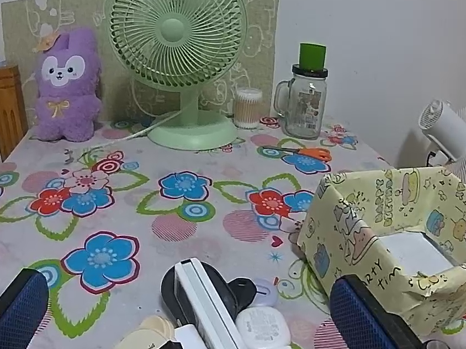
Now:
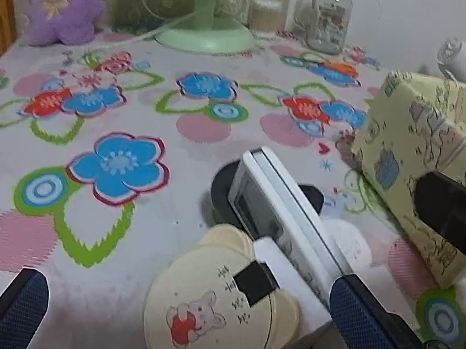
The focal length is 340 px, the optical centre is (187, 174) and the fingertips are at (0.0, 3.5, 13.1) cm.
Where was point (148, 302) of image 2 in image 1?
out of view
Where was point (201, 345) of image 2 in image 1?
out of view
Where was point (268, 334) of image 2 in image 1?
out of view
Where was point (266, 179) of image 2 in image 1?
[189, 283]
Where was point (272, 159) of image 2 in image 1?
[197, 266]
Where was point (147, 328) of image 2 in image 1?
out of view
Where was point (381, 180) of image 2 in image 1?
[318, 269]
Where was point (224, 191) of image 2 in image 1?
[171, 287]
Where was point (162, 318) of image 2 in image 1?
out of view
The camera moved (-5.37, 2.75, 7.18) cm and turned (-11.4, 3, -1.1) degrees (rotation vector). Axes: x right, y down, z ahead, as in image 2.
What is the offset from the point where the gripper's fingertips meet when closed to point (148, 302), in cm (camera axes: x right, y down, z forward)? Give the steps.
Match in image 1: out of view, so can't triangulate
Depth by eye ≈ 16.6 cm
Right of the camera ≈ -2.0 cm
Down from the camera ≈ 6.6 cm
Offset = (right, down, depth) - fingertips = (-2.0, 6.6, 16.6) - (0.0, 3.5, 13.1) = (-2.0, 3.1, 3.5) cm
Is that point where the fingertips would close? no
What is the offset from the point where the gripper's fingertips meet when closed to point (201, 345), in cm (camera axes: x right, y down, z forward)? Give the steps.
Match in image 1: out of view, so can't triangulate
Depth by eye ≈ 13.8 cm
Right of the camera ≈ 0.6 cm
Down from the camera ≈ 7.6 cm
Offset = (right, down, depth) - fingertips = (0.6, 7.6, 13.8) - (0.0, 3.5, 13.1) = (0.6, 4.1, 0.7) cm
Is that point where the fingertips would close? no
